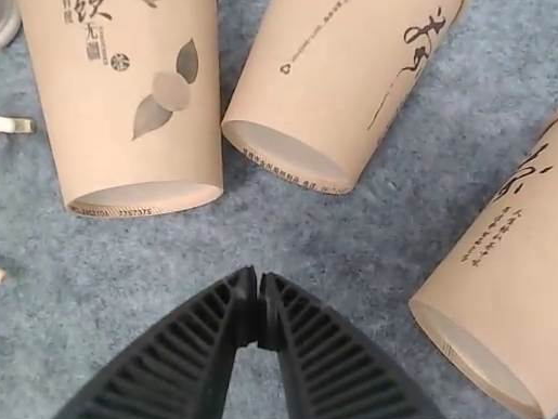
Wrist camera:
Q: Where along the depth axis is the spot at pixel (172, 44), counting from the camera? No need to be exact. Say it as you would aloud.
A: one hundred fifty-three millimetres
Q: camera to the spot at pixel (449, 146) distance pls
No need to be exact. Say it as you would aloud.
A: two hundred six millimetres
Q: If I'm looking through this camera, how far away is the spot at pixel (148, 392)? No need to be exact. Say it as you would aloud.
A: eighty-eight millimetres
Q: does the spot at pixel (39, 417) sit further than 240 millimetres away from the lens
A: no
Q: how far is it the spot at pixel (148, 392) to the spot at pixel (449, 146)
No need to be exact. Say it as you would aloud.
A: one hundred sixty-three millimetres
